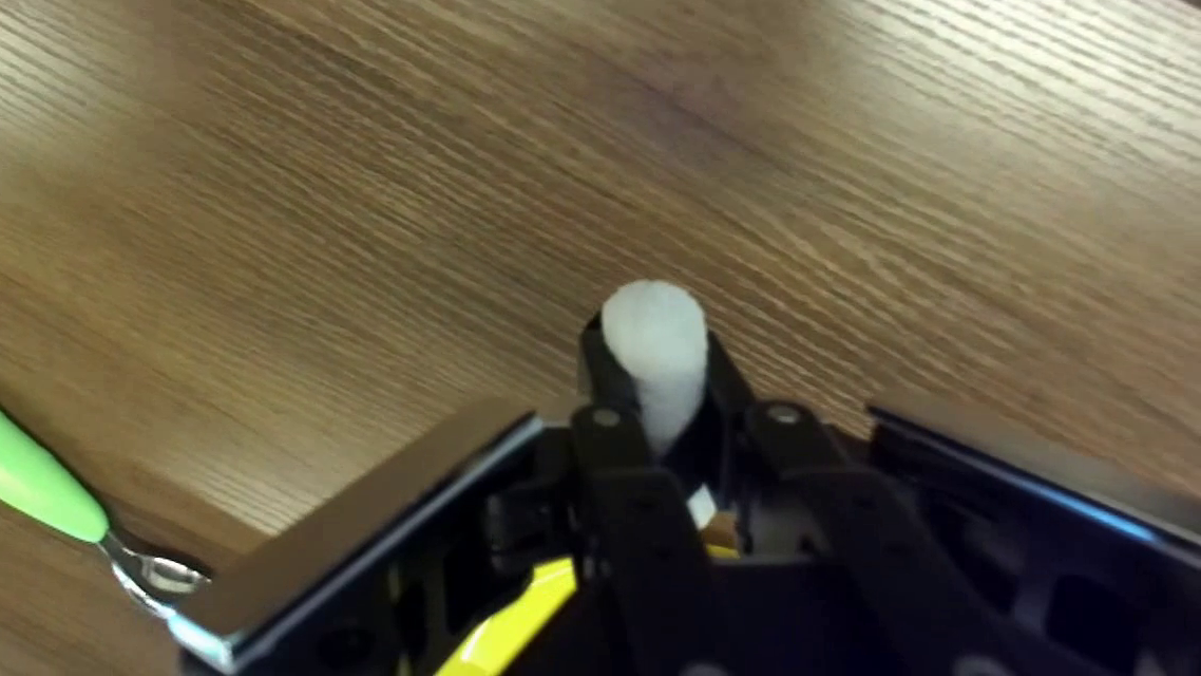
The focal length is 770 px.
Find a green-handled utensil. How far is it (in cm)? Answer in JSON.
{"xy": [14, 464], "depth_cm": 26.3}
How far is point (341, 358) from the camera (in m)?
0.251
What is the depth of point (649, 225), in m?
0.224
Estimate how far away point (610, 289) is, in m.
0.231
